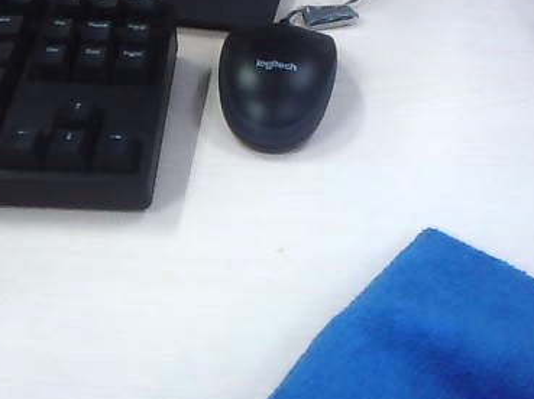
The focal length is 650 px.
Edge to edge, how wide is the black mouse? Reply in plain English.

I'd put it at 58 mm.

